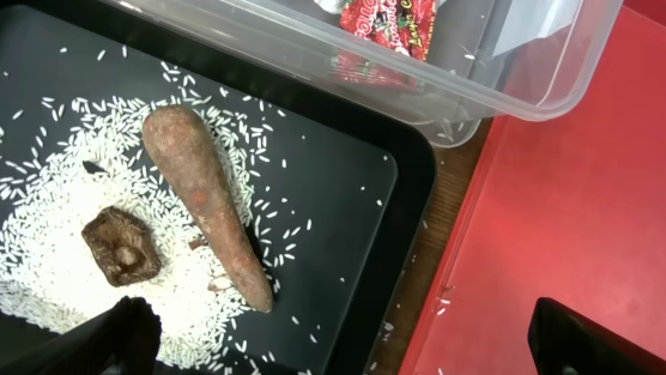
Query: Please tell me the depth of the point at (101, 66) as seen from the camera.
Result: Roughly 22.3 centimeters
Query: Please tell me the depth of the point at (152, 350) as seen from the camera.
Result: Roughly 9.6 centimeters
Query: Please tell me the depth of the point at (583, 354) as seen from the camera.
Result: Roughly 7.3 centimeters
